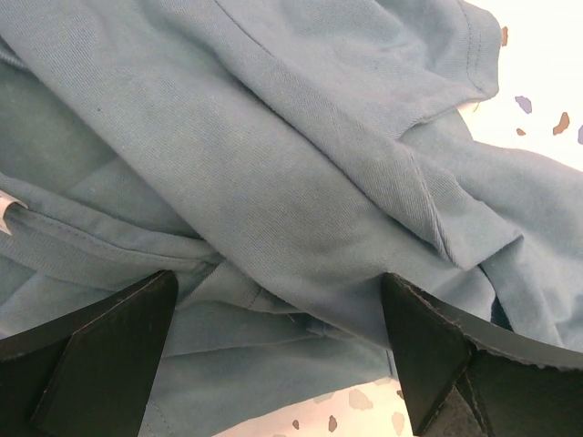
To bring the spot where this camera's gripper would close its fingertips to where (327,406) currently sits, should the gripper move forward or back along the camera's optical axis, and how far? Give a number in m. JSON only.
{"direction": "forward", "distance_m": 0.035}

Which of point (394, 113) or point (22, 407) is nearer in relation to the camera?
point (22, 407)

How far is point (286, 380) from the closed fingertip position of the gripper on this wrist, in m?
0.057

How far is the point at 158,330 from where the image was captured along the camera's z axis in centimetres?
12.8

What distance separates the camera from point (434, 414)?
9.4 centimetres

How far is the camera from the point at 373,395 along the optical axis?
0.191 metres

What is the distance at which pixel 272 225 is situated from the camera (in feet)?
0.440

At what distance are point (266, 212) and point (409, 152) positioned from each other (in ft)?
0.225

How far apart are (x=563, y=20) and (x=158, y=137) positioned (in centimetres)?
26.5

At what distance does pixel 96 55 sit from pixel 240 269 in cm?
9.1

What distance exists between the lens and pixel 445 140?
0.590ft

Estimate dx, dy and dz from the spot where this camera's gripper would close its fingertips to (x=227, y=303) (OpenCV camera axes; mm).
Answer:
(-22, 11, 7)

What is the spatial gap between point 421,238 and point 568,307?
0.123m

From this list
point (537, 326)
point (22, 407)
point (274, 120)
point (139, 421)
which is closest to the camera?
point (22, 407)

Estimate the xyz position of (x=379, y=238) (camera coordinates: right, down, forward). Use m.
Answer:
(0.035, 0.007, 0.151)

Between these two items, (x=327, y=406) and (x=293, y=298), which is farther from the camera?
(x=327, y=406)

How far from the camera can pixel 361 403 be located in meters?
0.189

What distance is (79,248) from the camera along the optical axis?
0.427 feet

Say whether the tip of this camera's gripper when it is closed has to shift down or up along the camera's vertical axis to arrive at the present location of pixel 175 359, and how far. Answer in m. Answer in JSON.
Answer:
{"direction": "down", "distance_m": 0.035}

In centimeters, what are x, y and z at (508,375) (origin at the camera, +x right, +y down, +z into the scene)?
(3.7, 2.7, 6.2)

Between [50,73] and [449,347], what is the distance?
148 millimetres

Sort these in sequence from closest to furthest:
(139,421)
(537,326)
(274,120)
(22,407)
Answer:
(22,407), (139,421), (274,120), (537,326)

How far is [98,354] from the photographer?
0.090m

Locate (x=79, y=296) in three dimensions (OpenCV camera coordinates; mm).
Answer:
(-85, 29, 137)

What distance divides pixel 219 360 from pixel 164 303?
45mm

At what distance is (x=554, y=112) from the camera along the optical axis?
229 mm

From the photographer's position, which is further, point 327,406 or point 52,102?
point 327,406
